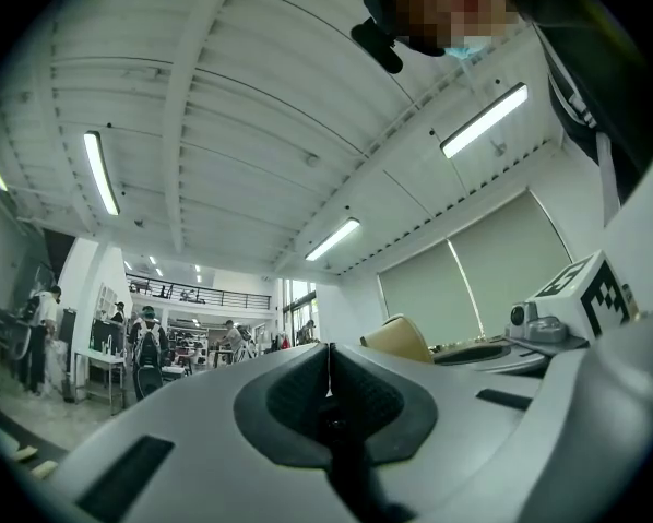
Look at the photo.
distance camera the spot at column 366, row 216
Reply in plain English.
The spot at column 366, row 216 has a depth from the camera of 2.49 m.
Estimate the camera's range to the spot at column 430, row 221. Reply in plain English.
From where the picture was taken, the spot at column 430, row 221 is about 2.56 m away.
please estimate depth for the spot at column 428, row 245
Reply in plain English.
From the viewpoint of this photo, the spot at column 428, row 245 is 3.12 m away.
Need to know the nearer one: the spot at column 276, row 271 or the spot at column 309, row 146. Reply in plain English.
Between the spot at column 276, row 271 and the spot at column 309, row 146, the one closer to the camera is the spot at column 309, row 146.
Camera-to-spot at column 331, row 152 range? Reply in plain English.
The distance between the camera and the spot at column 331, row 152 comes out to 1.64 m.
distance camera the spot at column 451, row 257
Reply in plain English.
The spot at column 451, row 257 sits 2.83 m from the camera.
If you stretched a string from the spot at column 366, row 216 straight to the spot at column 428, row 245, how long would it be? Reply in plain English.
The straight-line distance between the spot at column 366, row 216 and the spot at column 428, row 245 is 1.68 m.
